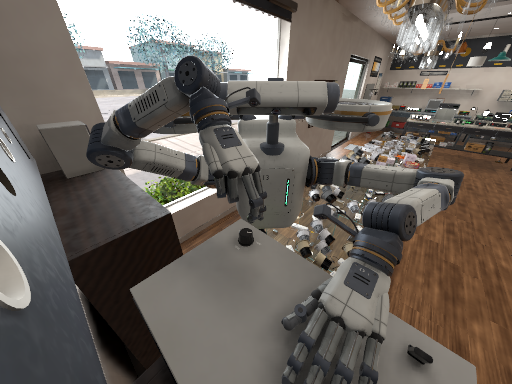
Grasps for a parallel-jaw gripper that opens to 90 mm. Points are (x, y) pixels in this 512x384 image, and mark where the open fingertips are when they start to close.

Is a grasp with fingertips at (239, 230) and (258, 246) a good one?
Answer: Yes

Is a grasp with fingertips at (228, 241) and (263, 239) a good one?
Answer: Yes

